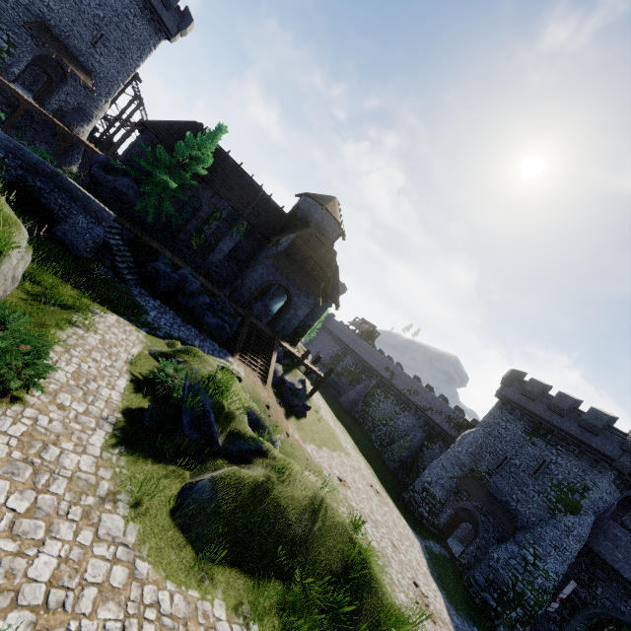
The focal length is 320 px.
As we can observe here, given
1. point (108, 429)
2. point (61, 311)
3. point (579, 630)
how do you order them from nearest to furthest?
point (108, 429) → point (61, 311) → point (579, 630)

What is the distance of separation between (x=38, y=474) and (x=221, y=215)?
2431 centimetres

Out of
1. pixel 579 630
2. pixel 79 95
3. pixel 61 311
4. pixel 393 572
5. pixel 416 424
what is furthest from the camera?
pixel 416 424

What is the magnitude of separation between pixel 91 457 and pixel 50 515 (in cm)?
147

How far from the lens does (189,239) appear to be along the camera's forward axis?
85.9ft

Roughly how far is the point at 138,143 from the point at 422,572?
35.1 m

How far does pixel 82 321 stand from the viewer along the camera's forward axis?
10648 millimetres

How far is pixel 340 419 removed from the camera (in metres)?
39.8

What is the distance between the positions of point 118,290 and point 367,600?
16.2 m

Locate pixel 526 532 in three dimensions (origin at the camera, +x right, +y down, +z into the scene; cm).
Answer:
(1599, 1644, 2386)

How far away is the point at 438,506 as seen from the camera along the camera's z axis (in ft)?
95.7

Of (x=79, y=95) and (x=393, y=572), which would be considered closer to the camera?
(x=393, y=572)

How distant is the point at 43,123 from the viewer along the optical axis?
30109 mm

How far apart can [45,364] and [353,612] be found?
8.62 metres

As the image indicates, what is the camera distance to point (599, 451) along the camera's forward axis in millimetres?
23547

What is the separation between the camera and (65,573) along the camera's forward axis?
415cm

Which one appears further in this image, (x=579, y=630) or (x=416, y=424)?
(x=416, y=424)

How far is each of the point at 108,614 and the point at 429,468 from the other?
32.7 metres

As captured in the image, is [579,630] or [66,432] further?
[579,630]

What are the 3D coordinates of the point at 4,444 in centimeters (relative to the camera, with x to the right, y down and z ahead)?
(-500, 207, 507)

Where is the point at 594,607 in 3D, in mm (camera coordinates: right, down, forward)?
(19132, 20080, 21672)

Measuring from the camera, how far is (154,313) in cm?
1694

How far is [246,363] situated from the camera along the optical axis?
21.4 m
